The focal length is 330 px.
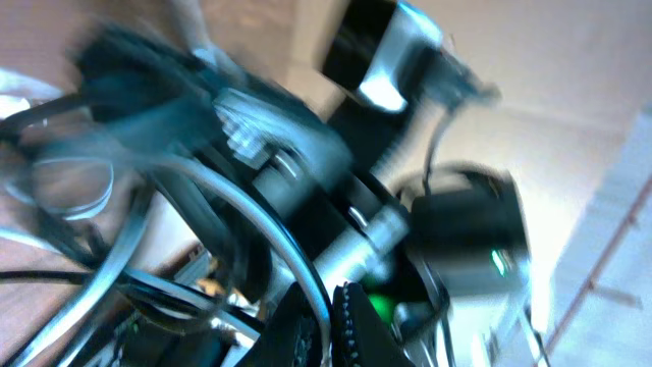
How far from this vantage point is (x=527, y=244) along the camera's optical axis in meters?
0.156

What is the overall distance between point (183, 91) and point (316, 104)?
2.573 feet

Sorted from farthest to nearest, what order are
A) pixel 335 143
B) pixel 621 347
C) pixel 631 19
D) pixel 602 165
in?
pixel 621 347
pixel 602 165
pixel 631 19
pixel 335 143

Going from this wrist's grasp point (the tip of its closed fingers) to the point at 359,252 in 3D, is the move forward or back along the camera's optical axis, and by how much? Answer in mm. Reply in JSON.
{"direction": "forward", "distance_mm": 29}

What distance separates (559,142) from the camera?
0.742 m

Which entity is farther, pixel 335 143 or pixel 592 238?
pixel 592 238

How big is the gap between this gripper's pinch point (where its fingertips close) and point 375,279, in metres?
0.123

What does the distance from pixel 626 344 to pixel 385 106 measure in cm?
421.0

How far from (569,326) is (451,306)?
151.25 inches

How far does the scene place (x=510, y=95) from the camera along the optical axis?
2.416 ft

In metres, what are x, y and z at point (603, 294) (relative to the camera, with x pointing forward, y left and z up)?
(2.917, -2.452, -0.980)

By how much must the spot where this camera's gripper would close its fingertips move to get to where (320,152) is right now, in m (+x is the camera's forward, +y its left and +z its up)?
(0.022, 0.002, 0.045)

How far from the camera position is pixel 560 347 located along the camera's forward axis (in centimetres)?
317.1

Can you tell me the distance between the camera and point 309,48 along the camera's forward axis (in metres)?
0.817

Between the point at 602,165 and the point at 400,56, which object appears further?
the point at 602,165

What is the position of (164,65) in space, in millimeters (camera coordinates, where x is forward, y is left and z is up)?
(94, 47, 34)

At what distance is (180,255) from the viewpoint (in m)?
0.575

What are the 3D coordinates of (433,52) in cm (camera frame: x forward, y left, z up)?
(13.3, -4.2, 5.3)

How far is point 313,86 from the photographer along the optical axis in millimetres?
845

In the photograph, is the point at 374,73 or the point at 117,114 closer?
the point at 117,114

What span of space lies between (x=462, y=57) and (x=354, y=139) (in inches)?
27.69

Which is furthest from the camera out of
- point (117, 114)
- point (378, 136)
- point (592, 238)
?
point (592, 238)

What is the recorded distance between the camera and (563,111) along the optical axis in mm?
720

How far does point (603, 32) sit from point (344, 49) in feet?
2.589

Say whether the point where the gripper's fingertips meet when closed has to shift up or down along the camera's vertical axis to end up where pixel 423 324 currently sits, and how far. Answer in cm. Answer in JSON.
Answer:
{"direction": "down", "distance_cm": 5.5}

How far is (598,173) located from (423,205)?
79.3 centimetres

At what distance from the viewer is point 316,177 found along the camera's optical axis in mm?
121
